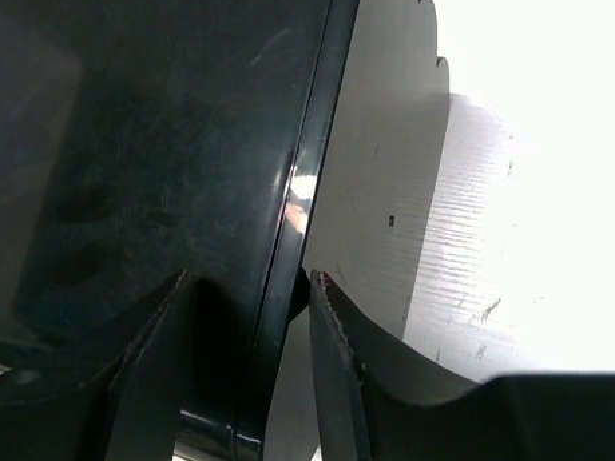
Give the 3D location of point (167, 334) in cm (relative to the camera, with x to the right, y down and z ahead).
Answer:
(-2.9, 2.1, 10.7)

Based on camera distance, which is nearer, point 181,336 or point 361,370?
point 361,370

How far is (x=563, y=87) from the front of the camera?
0.989 ft

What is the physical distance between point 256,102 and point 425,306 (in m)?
0.20

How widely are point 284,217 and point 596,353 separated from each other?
0.704ft

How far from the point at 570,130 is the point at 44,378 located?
0.30m

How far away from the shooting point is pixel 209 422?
0.14 meters

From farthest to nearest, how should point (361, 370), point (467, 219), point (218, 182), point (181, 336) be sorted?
point (467, 219) → point (218, 182) → point (181, 336) → point (361, 370)

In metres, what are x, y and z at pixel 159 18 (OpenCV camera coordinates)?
(-0.049, -0.071, 0.170)

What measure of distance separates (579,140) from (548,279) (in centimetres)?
7.8

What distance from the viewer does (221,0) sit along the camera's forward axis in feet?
0.53

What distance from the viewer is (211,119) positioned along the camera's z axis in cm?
15.6

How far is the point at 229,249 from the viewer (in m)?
0.15

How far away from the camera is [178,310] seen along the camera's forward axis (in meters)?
0.12

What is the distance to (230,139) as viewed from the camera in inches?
6.02

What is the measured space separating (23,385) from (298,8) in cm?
12.6

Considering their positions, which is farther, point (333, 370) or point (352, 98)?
point (352, 98)

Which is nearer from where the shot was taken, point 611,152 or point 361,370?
point 361,370

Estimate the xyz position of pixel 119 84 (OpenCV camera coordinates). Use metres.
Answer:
(-0.063, -0.049, 0.172)

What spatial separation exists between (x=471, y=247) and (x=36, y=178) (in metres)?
0.23

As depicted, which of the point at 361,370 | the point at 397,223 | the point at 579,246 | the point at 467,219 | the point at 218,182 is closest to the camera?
the point at 361,370

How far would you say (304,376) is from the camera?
6.15 inches

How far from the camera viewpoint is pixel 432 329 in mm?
305
